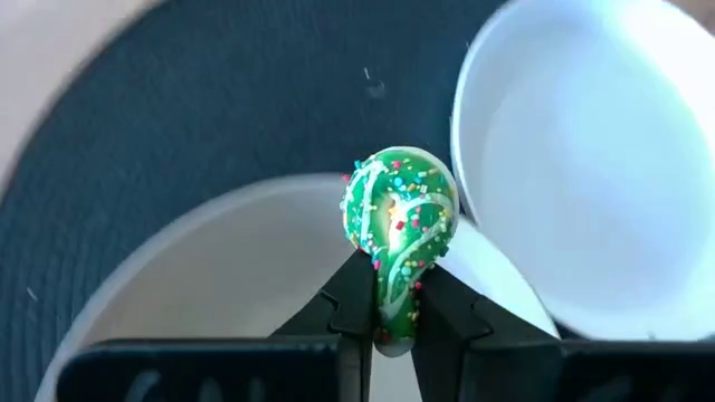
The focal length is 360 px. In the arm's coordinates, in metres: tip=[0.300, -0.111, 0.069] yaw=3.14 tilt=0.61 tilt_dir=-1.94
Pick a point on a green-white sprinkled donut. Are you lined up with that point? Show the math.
Green-white sprinkled donut: pixel (399, 218)
Spot straight below the gripper: (393, 267)
Gap right in the picture ~ -0.007 m
Gap up in the picture ~ 0.010 m
Picture right, in the arm's axes = (cos(yaw), sin(yaw)) = (cos(3.14), sin(3.14)) = (-1.000, 0.002)
Picture up, in the arm's axes = (-sin(yaw), cos(yaw)) = (-0.002, -1.000)
Move = gap right * picture right + gap up * picture up = -0.007 * (-1.000, 0.002) + 0.010 * (-0.002, -1.000) = (0.007, -0.010) m
Goal = tip + move = (0.300, -0.111) + (0.007, -0.010) = (0.307, -0.121) m
Length of the move = sqrt(0.007**2 + (-0.010)**2) = 0.012 m
Lined up (within 0.02 m)? 0.012 < 0.02, so yes
